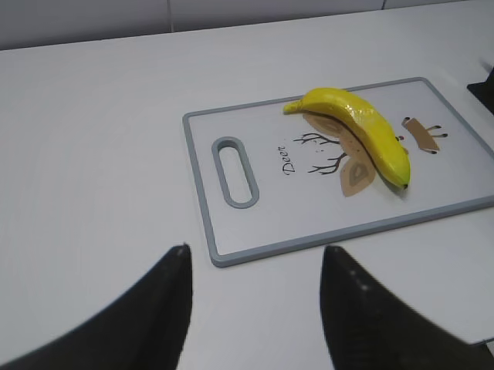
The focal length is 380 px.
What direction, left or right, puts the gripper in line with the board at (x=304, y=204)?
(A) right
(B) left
A
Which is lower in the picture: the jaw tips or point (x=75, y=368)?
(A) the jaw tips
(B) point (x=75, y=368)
B
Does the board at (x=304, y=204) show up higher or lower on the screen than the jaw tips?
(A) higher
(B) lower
A
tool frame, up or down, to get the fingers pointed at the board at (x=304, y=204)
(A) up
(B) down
B
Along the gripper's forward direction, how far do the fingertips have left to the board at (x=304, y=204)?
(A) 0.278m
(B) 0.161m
A
